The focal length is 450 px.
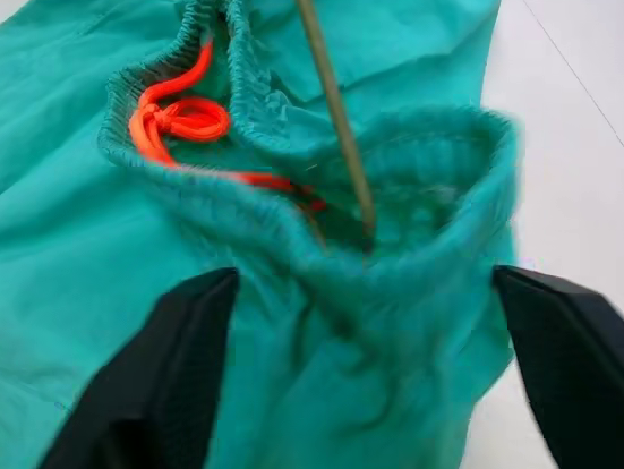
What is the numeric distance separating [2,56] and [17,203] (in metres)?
0.087

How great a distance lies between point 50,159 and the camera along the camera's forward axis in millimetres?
176

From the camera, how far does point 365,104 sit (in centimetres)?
21.1

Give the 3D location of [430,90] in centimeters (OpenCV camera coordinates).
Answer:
(6.0, -7.3, 22.5)

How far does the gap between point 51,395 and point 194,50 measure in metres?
0.137

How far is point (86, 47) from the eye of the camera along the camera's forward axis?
0.208m

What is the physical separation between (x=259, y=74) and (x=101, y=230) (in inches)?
3.41

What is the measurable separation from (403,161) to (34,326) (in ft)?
0.433

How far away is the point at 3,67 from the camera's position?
201 mm

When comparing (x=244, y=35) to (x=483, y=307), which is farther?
(x=244, y=35)

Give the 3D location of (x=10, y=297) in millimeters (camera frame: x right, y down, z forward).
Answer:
(-103, 21, 153)

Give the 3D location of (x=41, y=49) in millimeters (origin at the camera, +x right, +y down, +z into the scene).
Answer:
(-124, -85, 205)

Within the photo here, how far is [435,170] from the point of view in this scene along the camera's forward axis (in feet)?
0.350

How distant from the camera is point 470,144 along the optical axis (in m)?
0.099

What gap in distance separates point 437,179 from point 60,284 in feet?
0.418

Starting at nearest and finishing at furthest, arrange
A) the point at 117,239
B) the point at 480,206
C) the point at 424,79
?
the point at 480,206 → the point at 117,239 → the point at 424,79

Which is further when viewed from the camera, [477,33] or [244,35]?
[477,33]

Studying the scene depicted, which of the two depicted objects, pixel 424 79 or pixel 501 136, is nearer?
pixel 501 136

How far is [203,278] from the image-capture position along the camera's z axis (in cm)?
9.2

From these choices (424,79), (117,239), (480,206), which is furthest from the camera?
(424,79)

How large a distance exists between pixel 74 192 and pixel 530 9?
0.323m

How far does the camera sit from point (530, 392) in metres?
0.085

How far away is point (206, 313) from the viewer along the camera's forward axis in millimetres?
79
